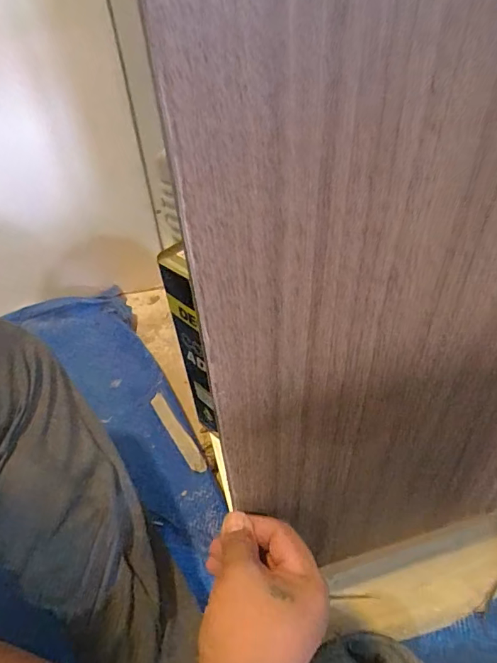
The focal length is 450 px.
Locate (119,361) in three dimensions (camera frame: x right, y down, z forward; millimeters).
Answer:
(-229, 53, 798)

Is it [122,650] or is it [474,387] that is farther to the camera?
[122,650]

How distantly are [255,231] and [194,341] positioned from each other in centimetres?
26.3

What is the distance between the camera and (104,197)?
2.727ft

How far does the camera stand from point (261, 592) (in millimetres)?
261

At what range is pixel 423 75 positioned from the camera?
160 mm

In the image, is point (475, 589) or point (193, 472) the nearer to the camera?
point (475, 589)

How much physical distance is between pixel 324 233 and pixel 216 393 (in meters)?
0.10

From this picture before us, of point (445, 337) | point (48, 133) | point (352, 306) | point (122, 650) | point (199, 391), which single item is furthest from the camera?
point (48, 133)

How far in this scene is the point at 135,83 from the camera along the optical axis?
0.69 metres

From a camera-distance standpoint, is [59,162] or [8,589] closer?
[8,589]

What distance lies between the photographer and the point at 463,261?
0.23 m

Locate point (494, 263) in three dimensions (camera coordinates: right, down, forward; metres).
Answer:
(0.128, -0.036, 0.234)

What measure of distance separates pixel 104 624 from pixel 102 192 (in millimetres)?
687

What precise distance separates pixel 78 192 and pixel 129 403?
403 mm

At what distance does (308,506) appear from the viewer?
13.82 inches

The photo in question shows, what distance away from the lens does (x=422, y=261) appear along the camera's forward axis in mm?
218

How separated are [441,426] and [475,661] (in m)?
0.31

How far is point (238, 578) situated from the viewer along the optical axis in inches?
10.52

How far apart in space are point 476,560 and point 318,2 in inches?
23.45

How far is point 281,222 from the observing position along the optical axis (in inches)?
7.17

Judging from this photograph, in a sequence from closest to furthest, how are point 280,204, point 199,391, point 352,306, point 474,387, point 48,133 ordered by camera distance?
point 280,204 → point 352,306 → point 474,387 → point 199,391 → point 48,133

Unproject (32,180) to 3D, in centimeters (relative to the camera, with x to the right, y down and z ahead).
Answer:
(-38.3, -26.8, 79.8)
